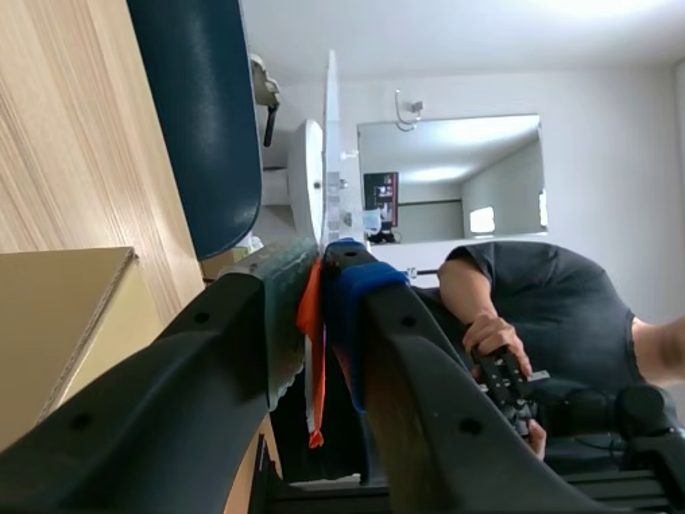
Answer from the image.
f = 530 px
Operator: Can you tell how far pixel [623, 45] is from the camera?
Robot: About 213.1 centimeters
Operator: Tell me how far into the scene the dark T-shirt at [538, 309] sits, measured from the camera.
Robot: About 100.7 centimeters
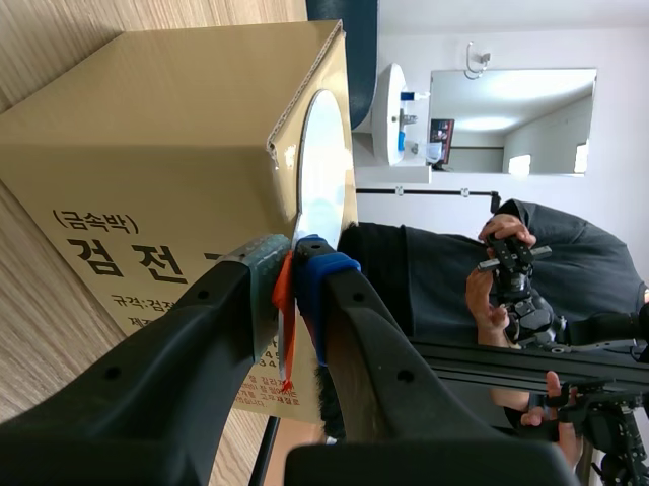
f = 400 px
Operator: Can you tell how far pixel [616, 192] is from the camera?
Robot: About 213.4 centimeters
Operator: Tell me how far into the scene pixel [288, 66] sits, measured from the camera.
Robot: About 13.4 centimeters
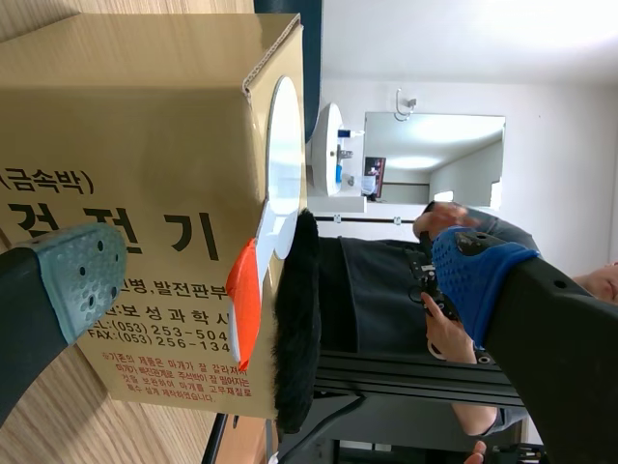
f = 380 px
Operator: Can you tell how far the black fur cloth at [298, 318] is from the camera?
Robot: About 15.2 centimeters
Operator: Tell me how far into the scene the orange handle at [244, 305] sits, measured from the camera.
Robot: About 9.1 centimeters
